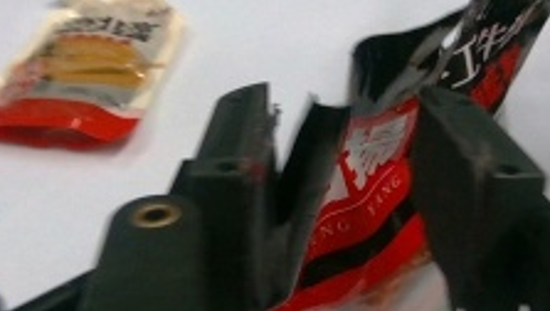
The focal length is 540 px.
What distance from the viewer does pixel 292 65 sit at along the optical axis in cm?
35.2

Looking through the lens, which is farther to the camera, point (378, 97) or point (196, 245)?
point (378, 97)

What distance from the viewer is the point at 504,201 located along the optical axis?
0.073 meters

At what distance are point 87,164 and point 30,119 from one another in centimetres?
3.5

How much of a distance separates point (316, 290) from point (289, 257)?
18 millimetres

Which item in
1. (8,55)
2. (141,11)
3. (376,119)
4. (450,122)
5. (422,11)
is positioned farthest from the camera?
(422,11)

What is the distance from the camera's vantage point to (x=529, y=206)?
0.241 ft

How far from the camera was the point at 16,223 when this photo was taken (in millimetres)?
240

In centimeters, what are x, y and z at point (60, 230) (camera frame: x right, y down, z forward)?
(-9.3, 3.2, 23.9)

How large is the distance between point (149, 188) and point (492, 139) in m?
0.202

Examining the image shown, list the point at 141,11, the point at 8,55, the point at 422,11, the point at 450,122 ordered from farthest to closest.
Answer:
the point at 422,11
the point at 141,11
the point at 8,55
the point at 450,122

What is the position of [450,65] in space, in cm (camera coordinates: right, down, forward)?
(4.1, -2.1, 12.1)

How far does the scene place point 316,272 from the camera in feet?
0.372

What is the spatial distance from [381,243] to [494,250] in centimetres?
3.7

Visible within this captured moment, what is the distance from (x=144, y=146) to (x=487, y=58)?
0.192 meters

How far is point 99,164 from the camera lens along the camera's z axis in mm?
271

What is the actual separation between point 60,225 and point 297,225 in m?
0.174

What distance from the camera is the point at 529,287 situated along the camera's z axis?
7.5 centimetres

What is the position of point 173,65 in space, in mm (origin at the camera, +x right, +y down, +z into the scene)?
(-64, -58, 340)

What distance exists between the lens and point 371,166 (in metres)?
0.113

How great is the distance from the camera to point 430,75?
11.8cm

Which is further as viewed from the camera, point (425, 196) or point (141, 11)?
point (141, 11)

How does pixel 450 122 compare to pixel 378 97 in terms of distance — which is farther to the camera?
pixel 378 97
